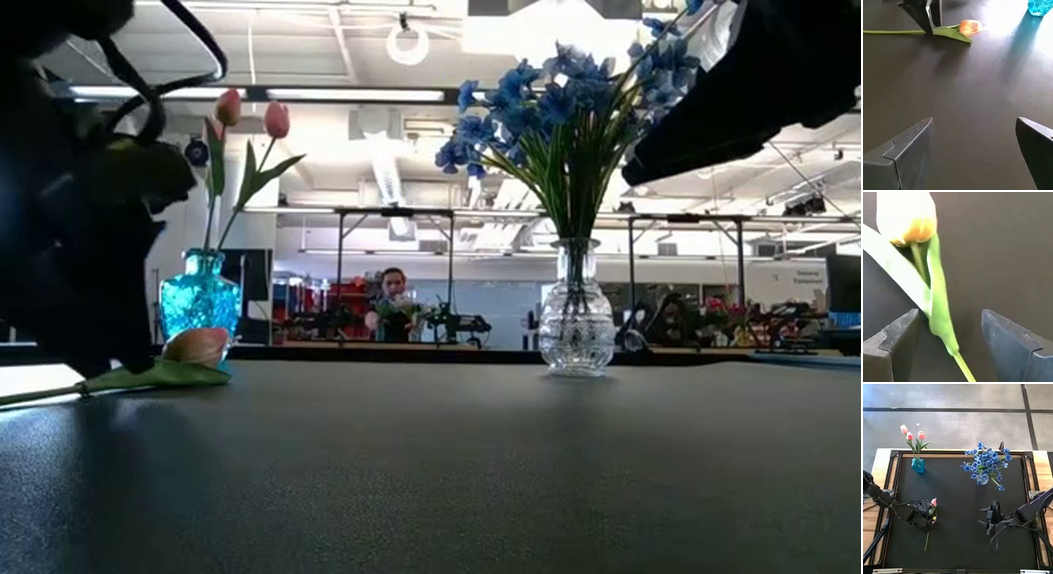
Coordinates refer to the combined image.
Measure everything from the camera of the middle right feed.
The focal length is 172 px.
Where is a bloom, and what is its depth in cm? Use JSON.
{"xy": [907, 216], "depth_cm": 9.3}
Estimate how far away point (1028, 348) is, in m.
0.061
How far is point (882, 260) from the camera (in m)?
0.102
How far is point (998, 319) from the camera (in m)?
0.089
